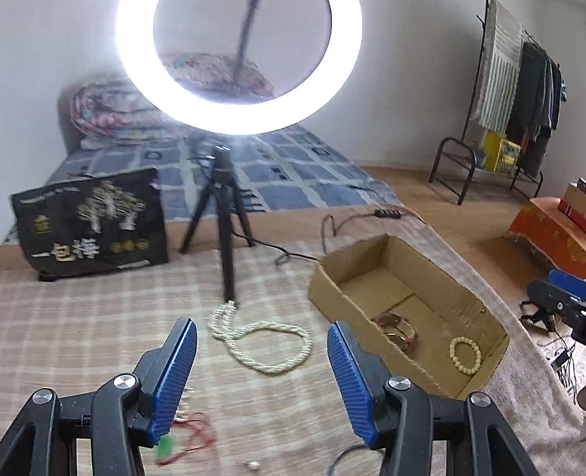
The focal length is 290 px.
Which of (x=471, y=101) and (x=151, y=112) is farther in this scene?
(x=471, y=101)

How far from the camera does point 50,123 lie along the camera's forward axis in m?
0.638

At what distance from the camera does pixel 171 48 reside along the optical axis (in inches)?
43.54

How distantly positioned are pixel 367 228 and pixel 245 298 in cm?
31.0

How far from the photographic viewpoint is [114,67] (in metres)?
0.737

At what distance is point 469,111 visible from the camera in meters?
1.521

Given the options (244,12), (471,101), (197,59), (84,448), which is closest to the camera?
(84,448)

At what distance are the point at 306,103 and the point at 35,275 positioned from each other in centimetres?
47.3

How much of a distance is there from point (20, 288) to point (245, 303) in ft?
1.189

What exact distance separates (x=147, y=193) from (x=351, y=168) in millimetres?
719

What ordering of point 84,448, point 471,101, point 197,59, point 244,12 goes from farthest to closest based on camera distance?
point 471,101 → point 244,12 → point 197,59 → point 84,448

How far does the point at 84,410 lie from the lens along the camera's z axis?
55mm

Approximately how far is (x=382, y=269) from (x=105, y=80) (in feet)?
3.205

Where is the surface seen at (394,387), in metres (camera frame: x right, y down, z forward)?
(0.031, 0.043, 0.074)

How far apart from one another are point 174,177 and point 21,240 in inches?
17.90

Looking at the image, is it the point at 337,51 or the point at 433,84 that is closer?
the point at 337,51

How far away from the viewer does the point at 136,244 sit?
373 mm

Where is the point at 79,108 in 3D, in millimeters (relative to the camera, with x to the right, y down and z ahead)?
(-696, -451, 714)

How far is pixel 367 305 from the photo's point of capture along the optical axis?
400 mm

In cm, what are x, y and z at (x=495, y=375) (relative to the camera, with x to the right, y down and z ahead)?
(30.1, 19.0, 31.3)

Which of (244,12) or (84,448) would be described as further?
(244,12)

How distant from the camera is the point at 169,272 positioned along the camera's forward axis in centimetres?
39.9

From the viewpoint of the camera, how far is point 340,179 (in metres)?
0.835
